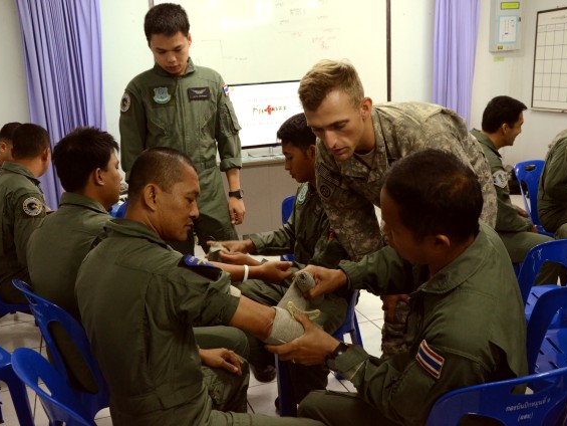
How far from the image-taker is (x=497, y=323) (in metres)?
1.12

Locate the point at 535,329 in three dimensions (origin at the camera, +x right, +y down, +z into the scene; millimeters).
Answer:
(806, 371, 1652)

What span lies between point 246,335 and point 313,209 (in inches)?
25.0

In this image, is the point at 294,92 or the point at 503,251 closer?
the point at 503,251

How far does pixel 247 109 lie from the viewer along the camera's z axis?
4.94 m

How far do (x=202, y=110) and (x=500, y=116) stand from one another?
5.92 ft

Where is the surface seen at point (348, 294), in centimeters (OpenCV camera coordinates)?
(26, 33, 209)

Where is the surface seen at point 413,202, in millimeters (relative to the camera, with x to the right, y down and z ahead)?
(293, -24, 1164)

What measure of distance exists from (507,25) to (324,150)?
16.6 ft

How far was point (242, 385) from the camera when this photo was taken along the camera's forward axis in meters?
1.81

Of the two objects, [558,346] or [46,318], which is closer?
[46,318]

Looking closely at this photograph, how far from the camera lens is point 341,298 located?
6.78 ft

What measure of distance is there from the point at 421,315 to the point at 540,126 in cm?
551

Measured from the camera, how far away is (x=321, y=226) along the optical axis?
93.0 inches

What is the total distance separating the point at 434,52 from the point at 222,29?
2.39m

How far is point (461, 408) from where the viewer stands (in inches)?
42.5

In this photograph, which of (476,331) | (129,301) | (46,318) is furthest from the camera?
(46,318)

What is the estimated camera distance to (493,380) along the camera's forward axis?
3.75 feet

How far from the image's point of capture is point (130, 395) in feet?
4.47

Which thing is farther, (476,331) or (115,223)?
(115,223)

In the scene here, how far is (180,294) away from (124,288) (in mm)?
140

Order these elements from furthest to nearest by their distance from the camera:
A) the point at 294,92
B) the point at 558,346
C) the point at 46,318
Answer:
the point at 294,92 → the point at 558,346 → the point at 46,318

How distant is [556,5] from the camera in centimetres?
557
